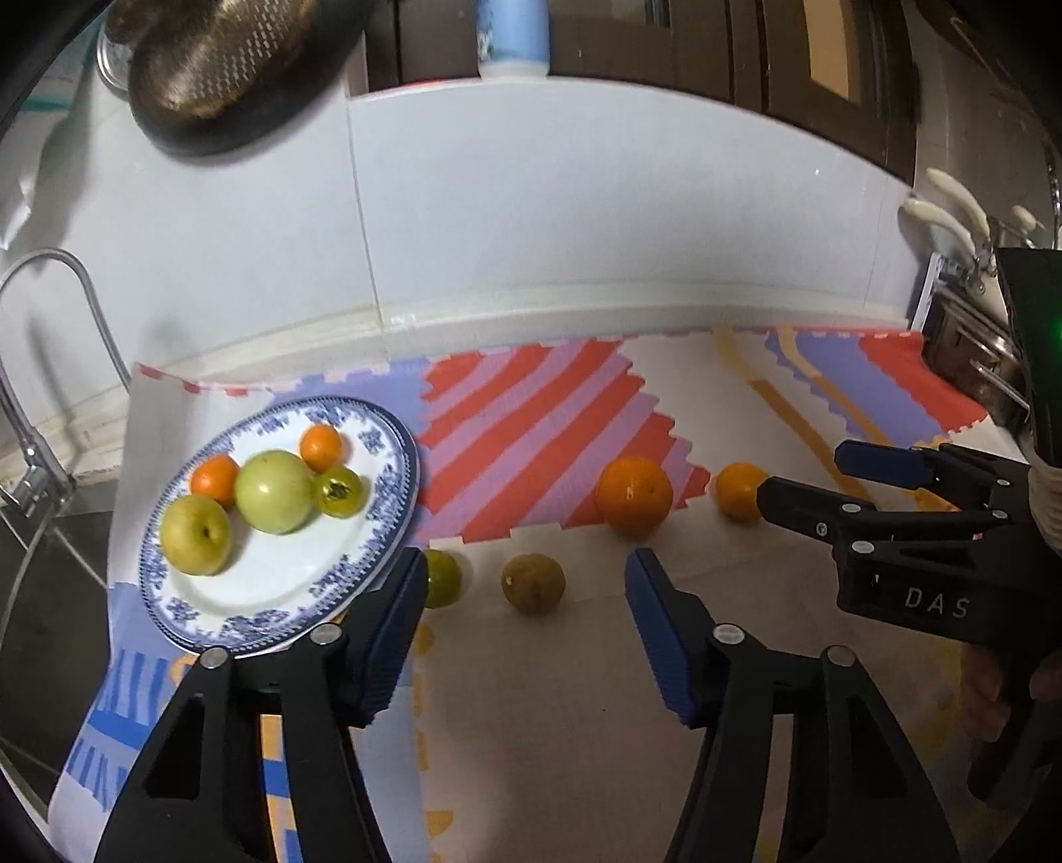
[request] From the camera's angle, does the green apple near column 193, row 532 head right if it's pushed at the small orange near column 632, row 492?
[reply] yes
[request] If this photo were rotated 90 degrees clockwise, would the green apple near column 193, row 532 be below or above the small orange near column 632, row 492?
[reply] above
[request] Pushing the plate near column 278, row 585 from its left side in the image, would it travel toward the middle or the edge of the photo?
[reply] the middle
